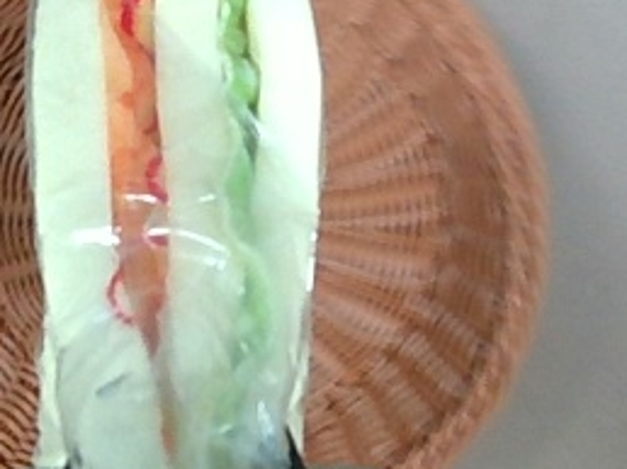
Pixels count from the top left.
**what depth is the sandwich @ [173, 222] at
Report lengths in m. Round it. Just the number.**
0.13

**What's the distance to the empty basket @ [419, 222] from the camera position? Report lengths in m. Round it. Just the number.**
0.42

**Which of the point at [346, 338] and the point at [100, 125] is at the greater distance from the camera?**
point at [346, 338]

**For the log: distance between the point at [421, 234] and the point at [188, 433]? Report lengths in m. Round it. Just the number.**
0.31

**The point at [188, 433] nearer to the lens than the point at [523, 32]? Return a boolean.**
true

